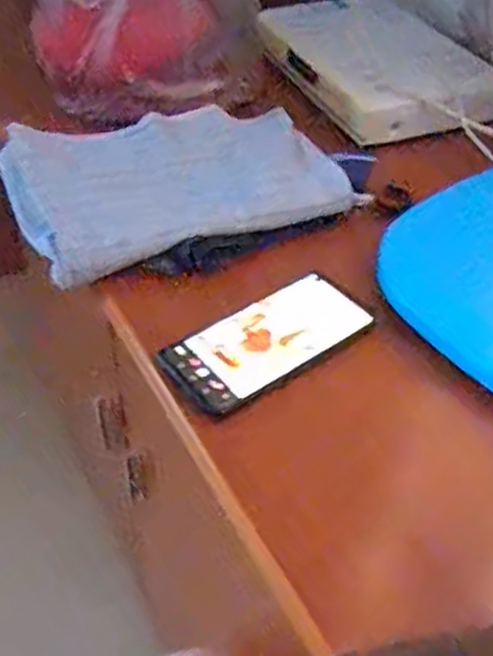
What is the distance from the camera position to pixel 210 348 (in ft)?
1.78

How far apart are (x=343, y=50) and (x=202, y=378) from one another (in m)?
0.49

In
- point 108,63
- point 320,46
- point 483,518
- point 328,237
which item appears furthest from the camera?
point 320,46

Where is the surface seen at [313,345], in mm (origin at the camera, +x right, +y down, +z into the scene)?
(49, 12, 548)

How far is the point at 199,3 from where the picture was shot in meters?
0.75

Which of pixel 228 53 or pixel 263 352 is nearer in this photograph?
pixel 263 352

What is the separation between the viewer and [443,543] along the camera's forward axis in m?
0.52

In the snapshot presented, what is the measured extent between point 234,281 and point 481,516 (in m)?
0.26

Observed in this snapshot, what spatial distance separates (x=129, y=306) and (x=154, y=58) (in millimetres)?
310

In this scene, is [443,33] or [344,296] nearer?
[344,296]

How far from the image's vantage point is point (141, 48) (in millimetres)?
751

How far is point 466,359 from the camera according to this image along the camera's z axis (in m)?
0.56

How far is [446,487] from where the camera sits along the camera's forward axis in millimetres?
532

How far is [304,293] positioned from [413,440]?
14.0 cm

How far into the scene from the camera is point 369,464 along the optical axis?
0.54 meters

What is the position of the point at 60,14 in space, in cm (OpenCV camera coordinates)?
(-17.4, -29.4, 68.8)

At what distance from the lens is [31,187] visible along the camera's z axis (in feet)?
2.14

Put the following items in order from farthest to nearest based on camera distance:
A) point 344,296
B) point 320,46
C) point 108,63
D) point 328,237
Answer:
point 320,46 → point 108,63 → point 328,237 → point 344,296

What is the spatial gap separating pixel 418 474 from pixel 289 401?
10.7 cm

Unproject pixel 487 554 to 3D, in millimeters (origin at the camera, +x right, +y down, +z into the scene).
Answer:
(164, 154, 515)

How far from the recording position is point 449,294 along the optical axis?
58.5 cm

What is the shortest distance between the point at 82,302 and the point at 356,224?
0.814 ft
